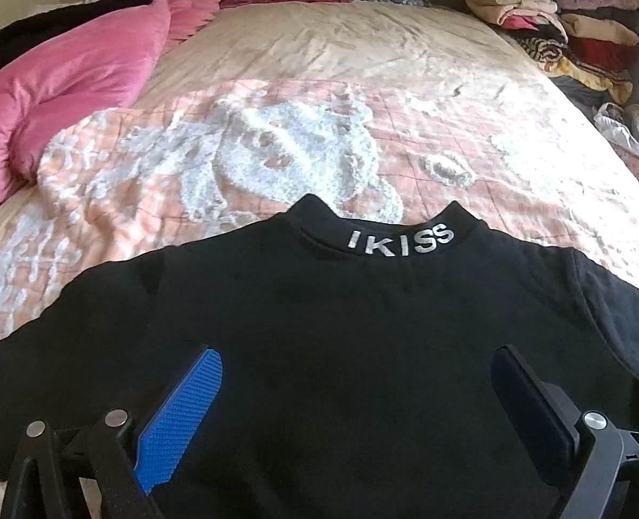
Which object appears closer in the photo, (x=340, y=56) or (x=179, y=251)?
(x=179, y=251)

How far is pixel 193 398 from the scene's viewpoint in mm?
92

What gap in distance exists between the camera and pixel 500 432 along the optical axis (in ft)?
0.540

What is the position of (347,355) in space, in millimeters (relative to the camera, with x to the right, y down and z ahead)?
(17, 60, 201)

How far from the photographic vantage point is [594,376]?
0.174 meters

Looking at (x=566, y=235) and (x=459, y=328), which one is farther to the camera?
(x=566, y=235)

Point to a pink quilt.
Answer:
(43,94)

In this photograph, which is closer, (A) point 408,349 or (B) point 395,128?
(A) point 408,349

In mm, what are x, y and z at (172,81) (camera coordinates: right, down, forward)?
(-303, -350, 545)

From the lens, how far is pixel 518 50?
0.999 metres

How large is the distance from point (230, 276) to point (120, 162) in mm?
271

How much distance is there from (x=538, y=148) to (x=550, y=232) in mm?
191

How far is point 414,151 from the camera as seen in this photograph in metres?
0.360

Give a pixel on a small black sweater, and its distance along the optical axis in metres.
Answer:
[354, 325], 0.213 metres

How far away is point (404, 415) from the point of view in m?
0.177

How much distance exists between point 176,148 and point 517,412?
0.412m

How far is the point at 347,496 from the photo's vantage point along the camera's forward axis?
14.7 centimetres

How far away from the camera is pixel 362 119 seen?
40.0cm

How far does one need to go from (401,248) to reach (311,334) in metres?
0.099
